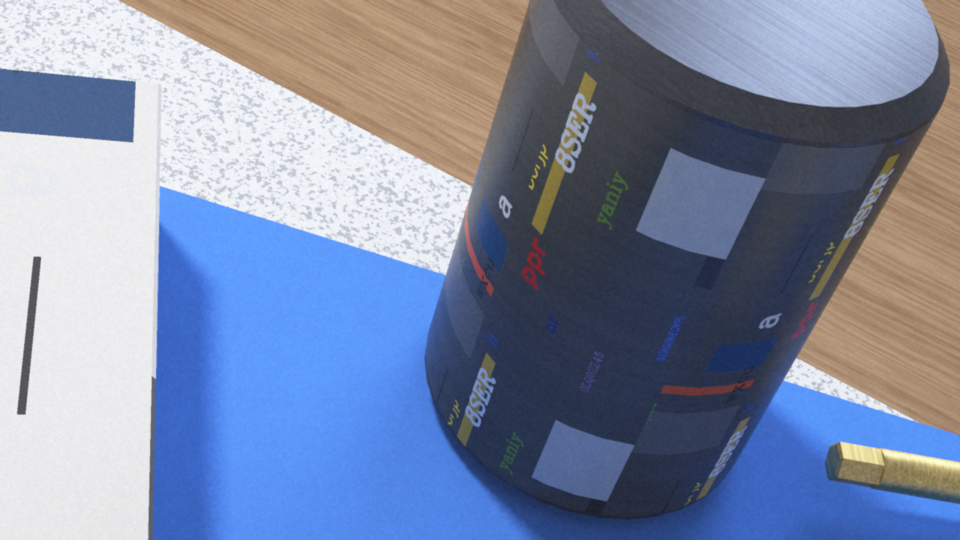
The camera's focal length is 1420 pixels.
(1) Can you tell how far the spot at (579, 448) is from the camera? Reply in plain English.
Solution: The spot at (579, 448) is at a depth of 27.7 cm.
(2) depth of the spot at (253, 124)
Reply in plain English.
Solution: From the viewpoint of this photo, the spot at (253, 124) is 36.1 cm away.
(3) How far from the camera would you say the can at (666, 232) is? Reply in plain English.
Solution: Along the camera's viewing axis, the can at (666, 232) is 23.8 cm out.
